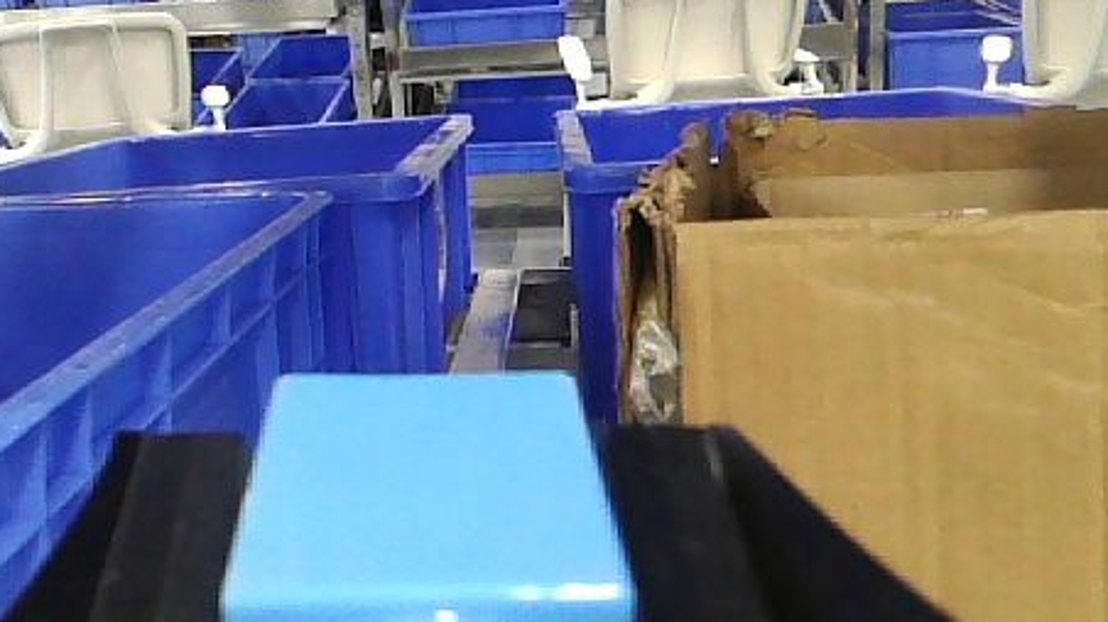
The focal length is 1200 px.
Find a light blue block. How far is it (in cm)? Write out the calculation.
Position in the image: (427, 593)
Opposite edges: (224, 593), (633, 593)
Size in pixels = 633 - 224 = 409 px
Physical size: about 2.9 cm
Distance from the camera = focal length * physical size / size in pixels = 1200 * 2.9 / 409 = 8.5 cm
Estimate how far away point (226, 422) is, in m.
0.461
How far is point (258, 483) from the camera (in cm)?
9.8
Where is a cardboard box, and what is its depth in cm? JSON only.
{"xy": [962, 363], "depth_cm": 31.9}
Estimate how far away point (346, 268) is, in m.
0.664
